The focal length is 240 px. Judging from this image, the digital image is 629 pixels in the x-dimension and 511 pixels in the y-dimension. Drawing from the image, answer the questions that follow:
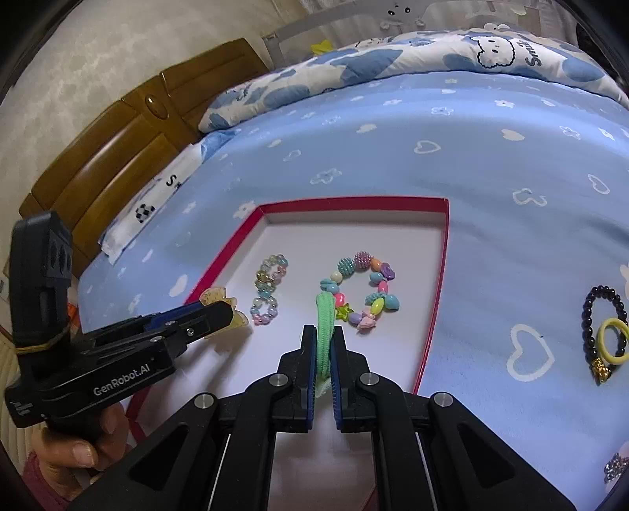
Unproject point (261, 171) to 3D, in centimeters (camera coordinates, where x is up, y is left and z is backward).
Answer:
(18.9, 11.2, -43.0)

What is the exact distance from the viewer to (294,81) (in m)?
0.755

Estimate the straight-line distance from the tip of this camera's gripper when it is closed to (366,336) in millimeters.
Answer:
40

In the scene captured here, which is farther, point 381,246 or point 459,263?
point 381,246

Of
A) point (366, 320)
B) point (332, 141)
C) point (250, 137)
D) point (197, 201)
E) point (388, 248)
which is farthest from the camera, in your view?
point (250, 137)

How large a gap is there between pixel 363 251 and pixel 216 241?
0.756 ft

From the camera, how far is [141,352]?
0.083 m

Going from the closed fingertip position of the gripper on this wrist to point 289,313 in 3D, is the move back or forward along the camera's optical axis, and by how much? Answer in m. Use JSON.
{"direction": "forward", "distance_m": 0.063}

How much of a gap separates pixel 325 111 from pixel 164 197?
594 mm

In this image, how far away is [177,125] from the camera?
94.9 cm

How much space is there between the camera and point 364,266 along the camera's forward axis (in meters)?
0.188

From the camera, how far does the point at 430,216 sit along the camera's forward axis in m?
0.185

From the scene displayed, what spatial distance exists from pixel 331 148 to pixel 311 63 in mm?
783

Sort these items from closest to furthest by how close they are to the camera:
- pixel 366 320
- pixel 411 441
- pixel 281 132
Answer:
pixel 411 441 < pixel 366 320 < pixel 281 132

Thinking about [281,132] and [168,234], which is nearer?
[168,234]

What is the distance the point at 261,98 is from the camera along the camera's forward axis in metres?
0.847

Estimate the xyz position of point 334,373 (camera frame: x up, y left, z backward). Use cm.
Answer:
(-4.1, -0.6, -8.8)

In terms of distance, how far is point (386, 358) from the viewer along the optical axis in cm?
13.9

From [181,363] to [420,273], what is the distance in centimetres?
23.3

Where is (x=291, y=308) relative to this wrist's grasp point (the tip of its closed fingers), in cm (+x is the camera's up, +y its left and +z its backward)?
(0.5, 2.4, -6.5)

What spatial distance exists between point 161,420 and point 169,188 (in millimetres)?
780

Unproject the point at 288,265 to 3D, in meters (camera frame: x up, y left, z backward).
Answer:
(0.004, 0.029, -0.229)

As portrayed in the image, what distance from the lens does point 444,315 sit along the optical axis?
142 mm

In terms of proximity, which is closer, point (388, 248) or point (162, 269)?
point (388, 248)

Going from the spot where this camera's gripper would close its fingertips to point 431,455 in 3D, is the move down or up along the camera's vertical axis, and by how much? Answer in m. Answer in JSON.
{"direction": "down", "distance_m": 0.019}

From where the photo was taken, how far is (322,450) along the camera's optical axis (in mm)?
114

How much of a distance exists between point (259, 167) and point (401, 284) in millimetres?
401
